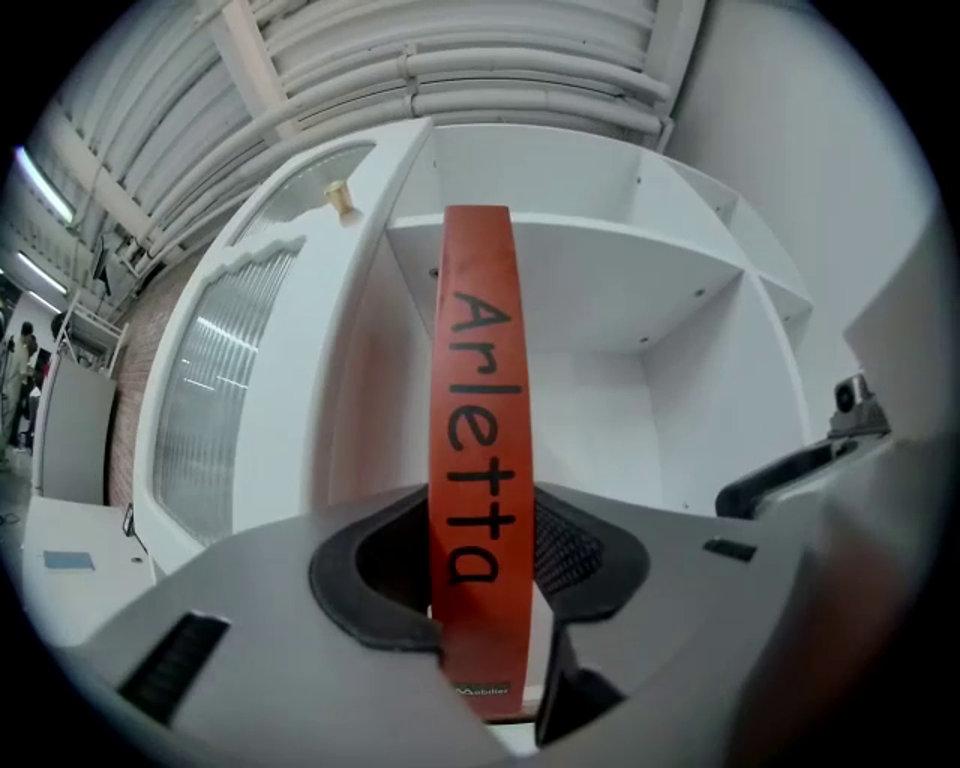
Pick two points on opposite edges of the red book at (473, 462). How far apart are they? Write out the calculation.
Real span: about 4.5 cm
Edges: (429, 462), (531, 462)
Span in pixels = 531 - 429 = 102 px
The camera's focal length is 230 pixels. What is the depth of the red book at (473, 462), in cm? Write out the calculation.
Distance from the camera = focal length * real span / span in pixels = 230 * 4.5 / 102 = 10.1 cm
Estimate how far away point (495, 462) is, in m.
0.10
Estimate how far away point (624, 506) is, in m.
0.07
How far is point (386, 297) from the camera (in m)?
0.18
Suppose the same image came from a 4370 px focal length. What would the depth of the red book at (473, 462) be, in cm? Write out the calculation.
Distance from the camera = focal length * real span / span in pixels = 4370 * 4.5 / 102 = 192.8 cm
